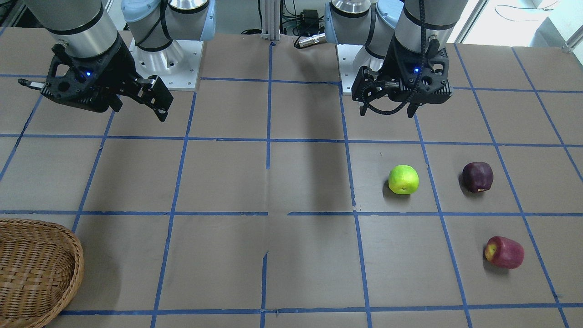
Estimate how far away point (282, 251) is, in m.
0.803
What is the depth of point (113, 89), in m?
0.525
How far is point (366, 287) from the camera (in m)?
0.772
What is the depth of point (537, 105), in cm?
109.0
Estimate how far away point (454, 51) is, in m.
1.209
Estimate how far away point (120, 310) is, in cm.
71.9
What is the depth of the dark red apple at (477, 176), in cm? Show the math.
Endpoints: (477, 161), (477, 191)
Actual size ≈ 8.3 cm
Size in pixels = 191 - 161 = 30 px
Focal length ≈ 320 px
Depth = focal length × actual size / size in pixels = 320 × 8.3 / 30 = 88.5 cm
